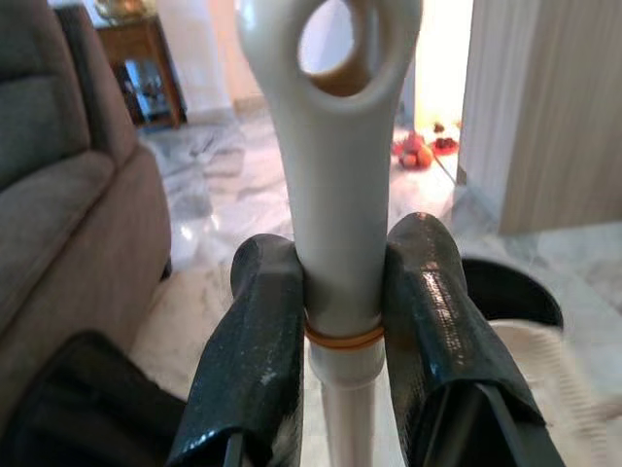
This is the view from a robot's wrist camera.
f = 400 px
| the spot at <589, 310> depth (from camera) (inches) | 40.4 |
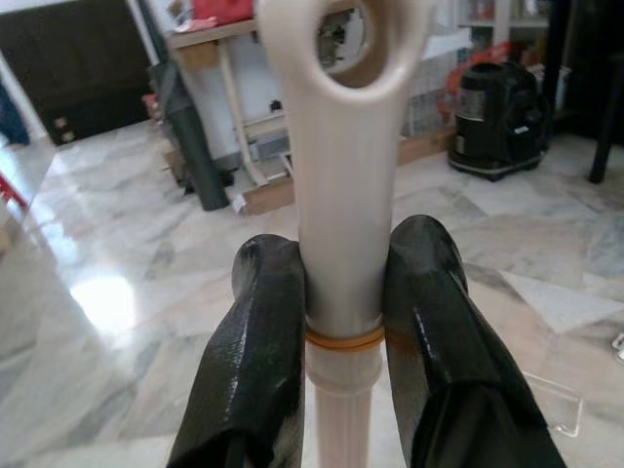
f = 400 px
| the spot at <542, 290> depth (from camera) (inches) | 42.9 |
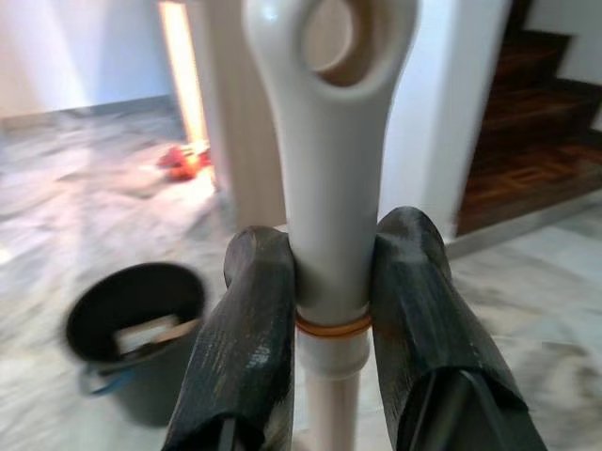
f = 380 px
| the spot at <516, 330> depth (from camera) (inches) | 40.3 |
